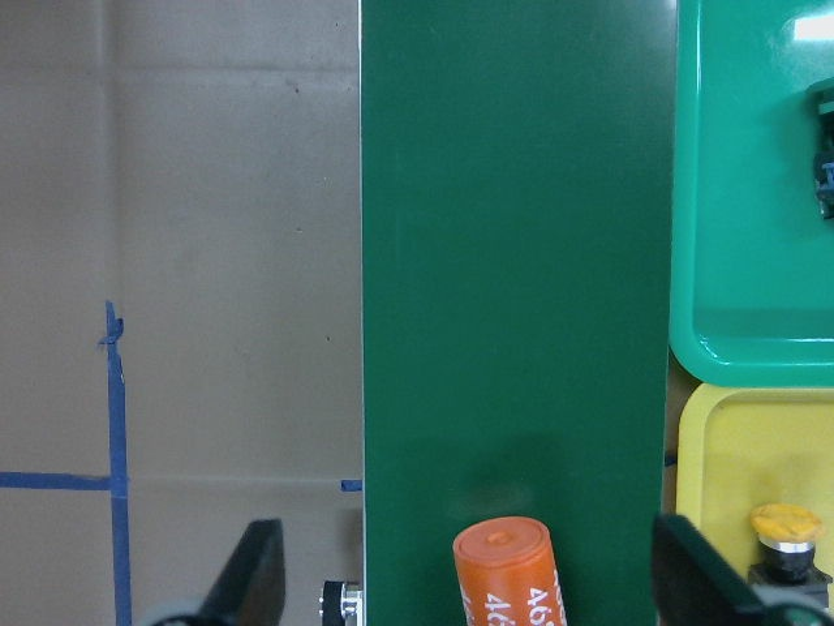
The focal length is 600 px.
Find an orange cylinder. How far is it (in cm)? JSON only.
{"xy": [507, 574], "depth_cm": 25.6}
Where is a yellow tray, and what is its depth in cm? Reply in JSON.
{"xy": [730, 445], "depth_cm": 36.6}
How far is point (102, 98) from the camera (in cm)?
35.3
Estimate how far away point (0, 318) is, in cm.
36.5
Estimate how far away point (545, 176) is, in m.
0.284
